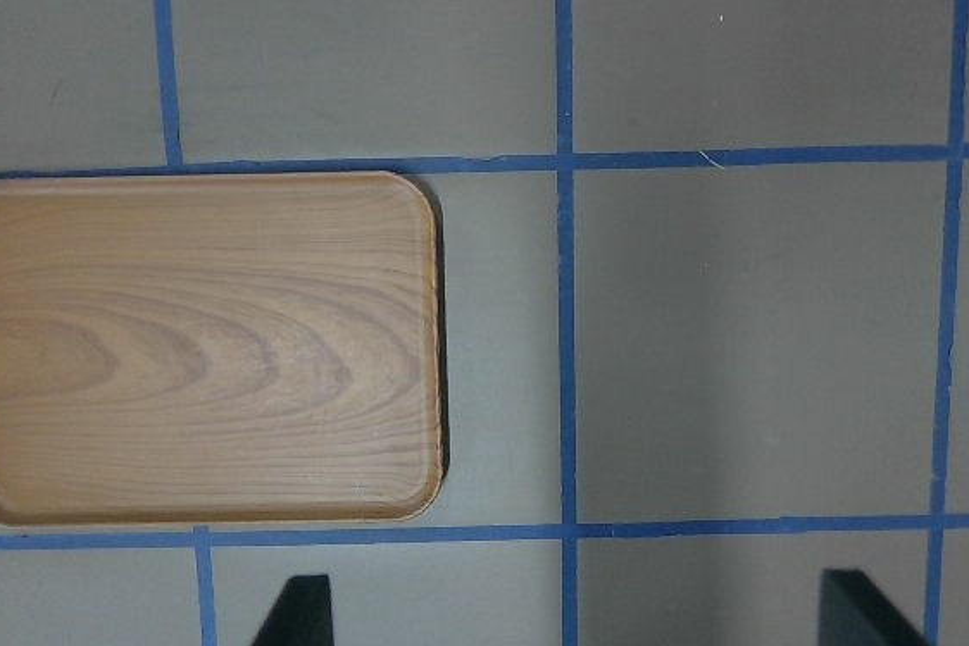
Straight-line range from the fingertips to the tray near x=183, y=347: 16.3 in.
